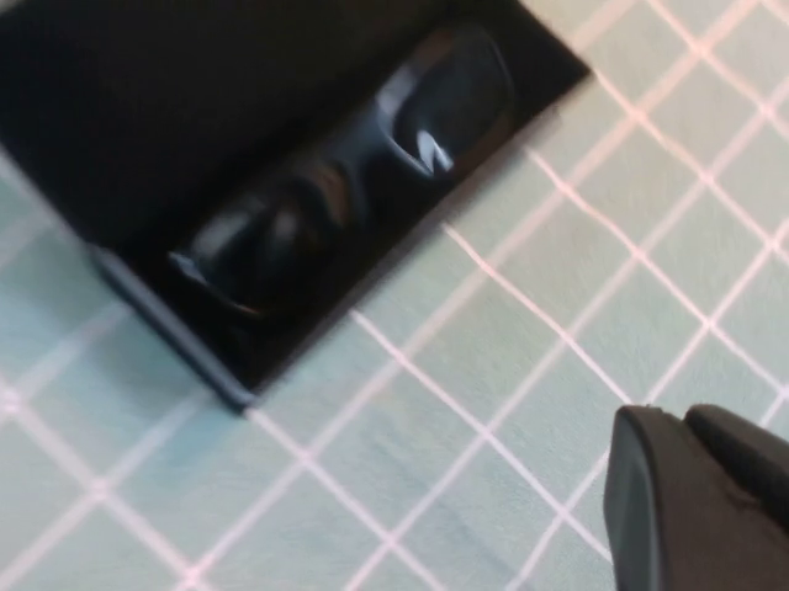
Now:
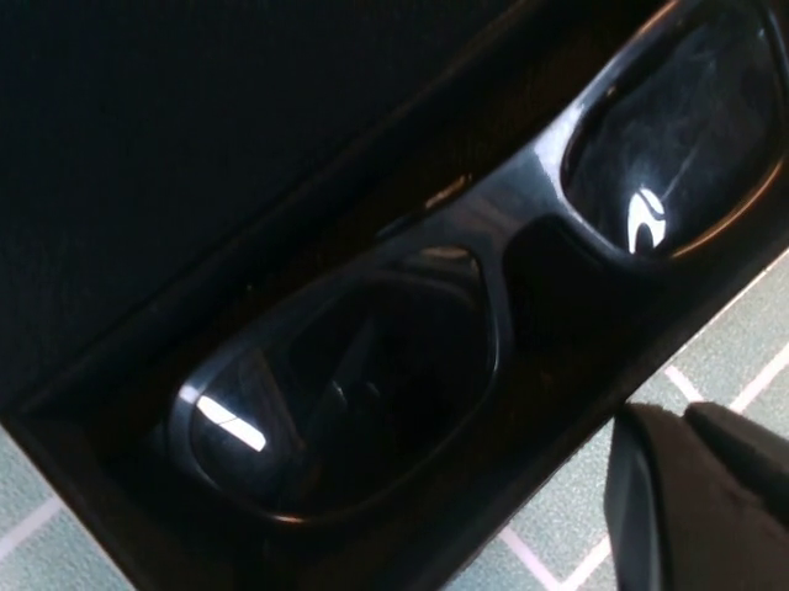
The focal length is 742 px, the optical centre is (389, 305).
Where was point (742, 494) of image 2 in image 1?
on the gripper
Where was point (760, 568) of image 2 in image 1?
on the gripper
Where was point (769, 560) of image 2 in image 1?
on the gripper
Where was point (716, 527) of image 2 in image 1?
on the gripper
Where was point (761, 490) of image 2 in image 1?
on the gripper
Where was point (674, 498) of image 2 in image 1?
on the gripper
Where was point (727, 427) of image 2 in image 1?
on the gripper
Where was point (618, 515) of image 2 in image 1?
on the gripper
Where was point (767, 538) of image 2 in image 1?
on the gripper
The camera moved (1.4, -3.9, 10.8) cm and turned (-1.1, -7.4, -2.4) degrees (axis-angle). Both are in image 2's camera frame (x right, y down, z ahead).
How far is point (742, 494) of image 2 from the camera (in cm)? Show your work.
Match in image 1: it moves with the camera, so can't triangulate
Estimated depth ≈ 8.5 cm
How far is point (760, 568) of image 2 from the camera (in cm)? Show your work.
Match in image 1: it moves with the camera, so can't triangulate
Estimated depth ≈ 7.0 cm
